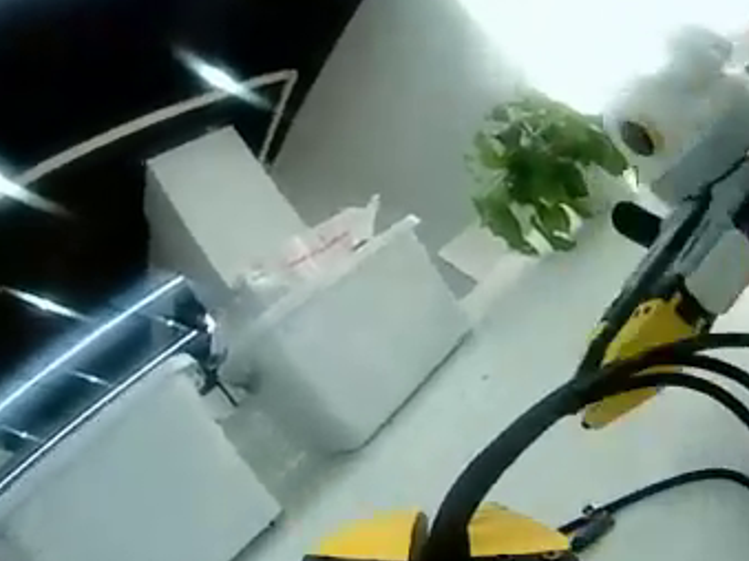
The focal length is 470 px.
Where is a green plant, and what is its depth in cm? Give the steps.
Position in the image: (537, 149)
Endpoints: (495, 232), (576, 113)
Size in pixels = sqrt((576 - 495)^2 + (232 - 113)^2) = 144 px
Real size: about 29.3 cm
Distance = focal length * real size / size in pixels = 470 * 29.3 / 144 = 95.6 cm
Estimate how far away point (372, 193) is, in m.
3.59
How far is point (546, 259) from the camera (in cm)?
99.3
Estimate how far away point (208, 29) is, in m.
2.24
